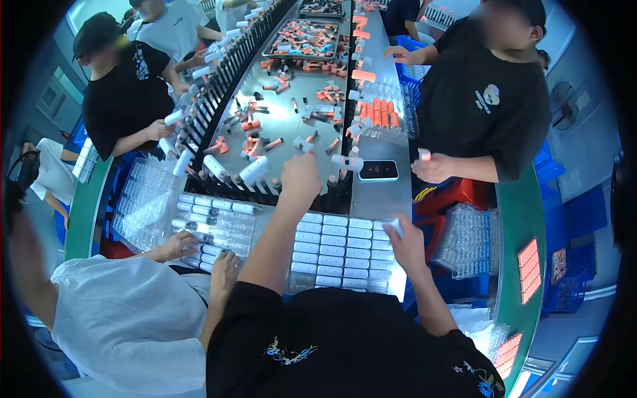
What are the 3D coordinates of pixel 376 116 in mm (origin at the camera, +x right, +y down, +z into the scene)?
(248, -356, 779)

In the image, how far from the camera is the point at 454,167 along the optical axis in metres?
0.526

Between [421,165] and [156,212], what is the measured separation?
91.3 cm

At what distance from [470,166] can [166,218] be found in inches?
42.80

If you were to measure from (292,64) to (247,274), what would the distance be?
107.6 centimetres

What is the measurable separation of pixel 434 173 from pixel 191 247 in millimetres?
822

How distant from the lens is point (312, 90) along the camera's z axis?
0.856 metres

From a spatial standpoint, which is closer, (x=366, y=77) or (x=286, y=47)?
(x=366, y=77)

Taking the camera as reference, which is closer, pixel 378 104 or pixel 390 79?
pixel 378 104

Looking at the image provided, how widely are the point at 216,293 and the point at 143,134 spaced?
683 millimetres

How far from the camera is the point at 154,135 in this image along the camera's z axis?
588 mm

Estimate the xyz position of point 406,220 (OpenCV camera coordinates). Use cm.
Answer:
(19.0, 4.0, 40.4)

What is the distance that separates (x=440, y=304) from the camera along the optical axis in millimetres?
334

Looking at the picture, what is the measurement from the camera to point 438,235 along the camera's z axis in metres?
1.035

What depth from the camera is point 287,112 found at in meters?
0.809

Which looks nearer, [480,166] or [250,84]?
[480,166]

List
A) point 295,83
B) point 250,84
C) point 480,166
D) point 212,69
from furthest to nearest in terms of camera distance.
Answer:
point 250,84, point 295,83, point 212,69, point 480,166

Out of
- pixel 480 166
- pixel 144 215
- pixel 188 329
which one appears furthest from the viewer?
pixel 144 215

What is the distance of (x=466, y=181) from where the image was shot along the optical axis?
3.480 feet

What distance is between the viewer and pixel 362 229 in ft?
2.088

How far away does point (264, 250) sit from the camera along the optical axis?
0.327 meters

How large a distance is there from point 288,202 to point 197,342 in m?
0.330

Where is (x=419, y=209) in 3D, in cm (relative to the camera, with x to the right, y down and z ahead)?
(83.4, 6.6, 151.8)
